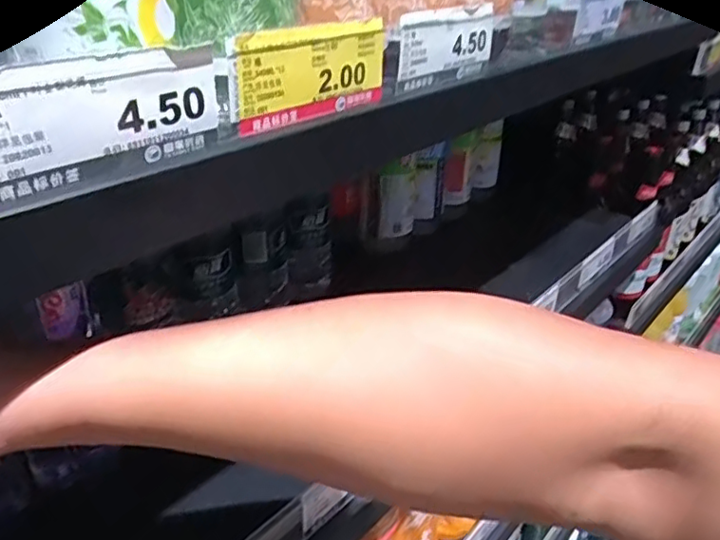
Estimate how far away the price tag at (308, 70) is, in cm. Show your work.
Edge pixels: (235, 86), (383, 67)
Real size ≈ 6.6 cm
Size in the image = √((383 − 235)² + (86 − 67)²) = 149 px
Focal length ≈ 620 px
Depth = focal length × real size / size in the image = 620 × 6.6 / 149 = 27.5 cm
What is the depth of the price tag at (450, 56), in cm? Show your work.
Edge pixels: (398, 61), (491, 50)
Real size ≈ 5.3 cm
Size in the image = √((491 − 398)² + (61 − 50)²) = 94 px
Depth = focal length × real size / size in the image = 620 × 5.3 / 94 = 35.0 cm
